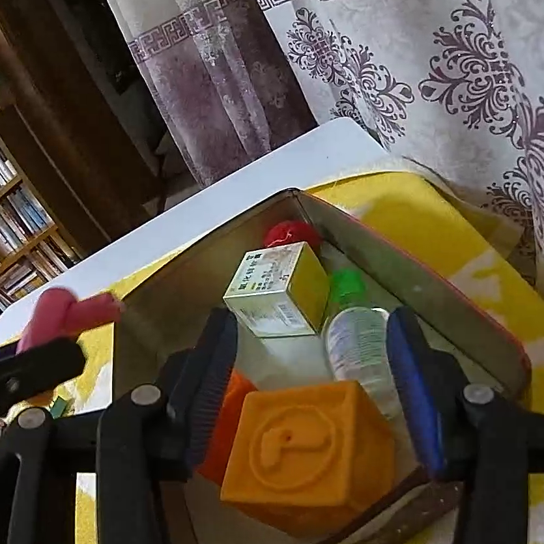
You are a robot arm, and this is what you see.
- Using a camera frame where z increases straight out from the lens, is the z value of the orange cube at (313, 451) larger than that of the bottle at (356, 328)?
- no
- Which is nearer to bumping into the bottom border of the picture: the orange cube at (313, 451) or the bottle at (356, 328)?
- the orange cube
